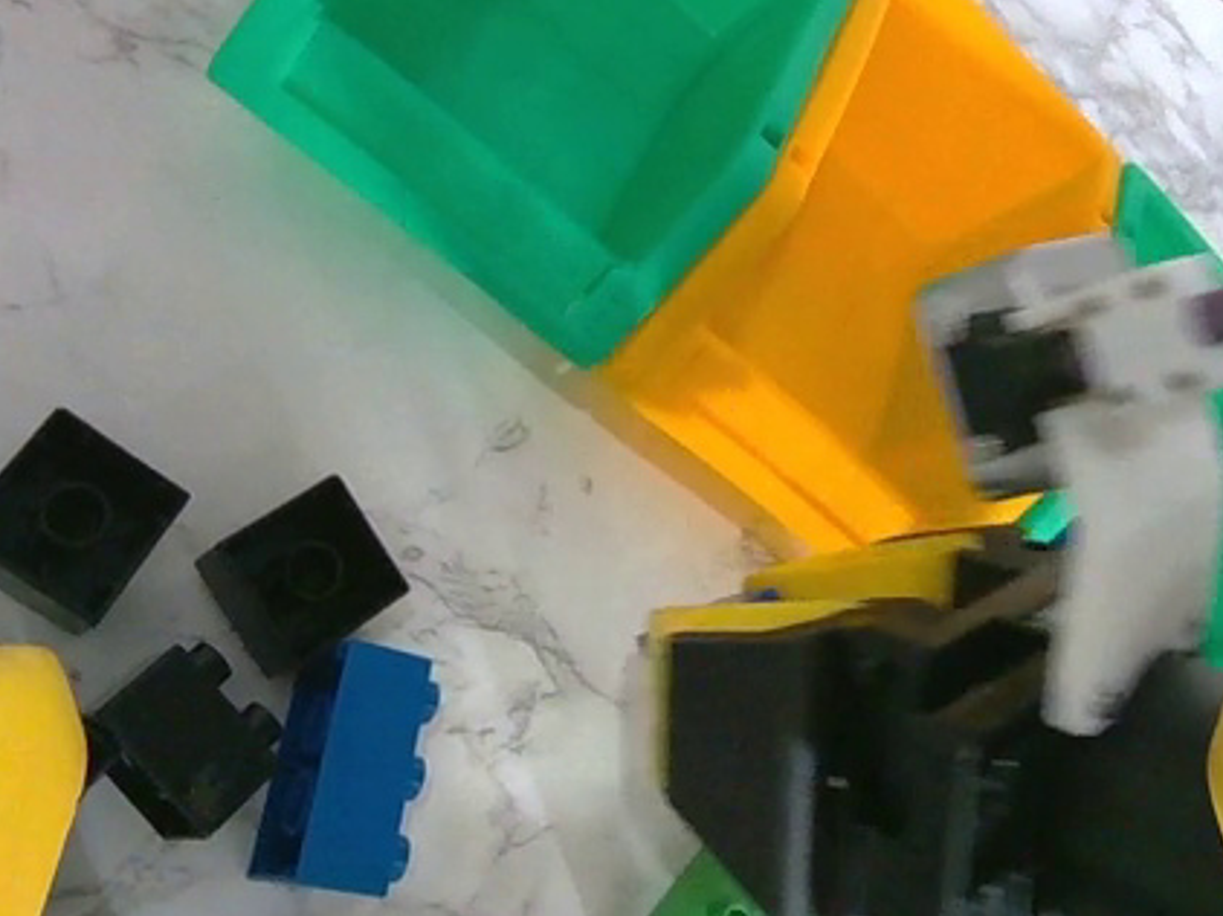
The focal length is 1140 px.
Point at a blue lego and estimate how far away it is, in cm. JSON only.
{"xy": [352, 769], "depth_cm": 22.7}
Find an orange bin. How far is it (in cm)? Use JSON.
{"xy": [937, 155], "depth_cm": 41.4}
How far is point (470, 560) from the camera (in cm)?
29.3
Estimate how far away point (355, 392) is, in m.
0.29
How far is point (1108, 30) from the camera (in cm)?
60.9
